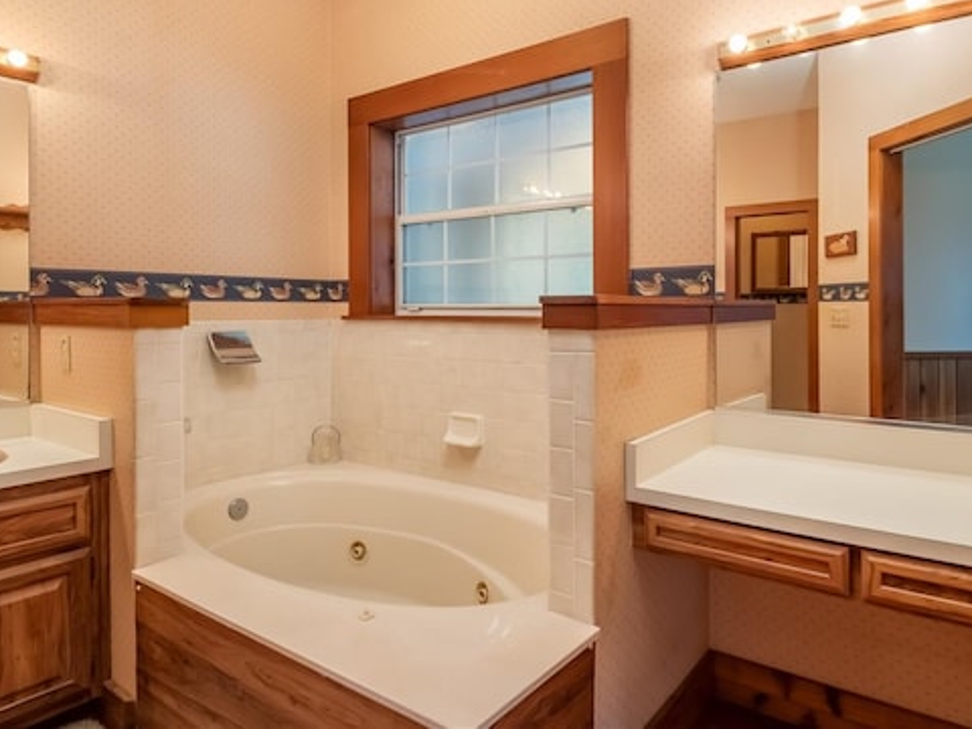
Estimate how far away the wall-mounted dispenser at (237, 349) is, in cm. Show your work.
Edge pixels: (208, 348), (255, 346)
True size ≈ 19.8 cm
Size in the image = √((255 - 208)² + (348 - 346)²) = 47 px
Focal length ≈ 600 px
Distance from the camera = focal length · true size / size in the image = 600 · 19.8 / 47 = 252.8 cm
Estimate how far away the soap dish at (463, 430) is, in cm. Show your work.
Edge pixels: (443, 434), (483, 433)
True size ≈ 16.4 cm
Size in the image = √((483 - 443)² + (434 - 433)²) = 40 px
Distance from the camera = focal length · true size / size in the image = 600 · 16.4 / 40 = 246.0 cm
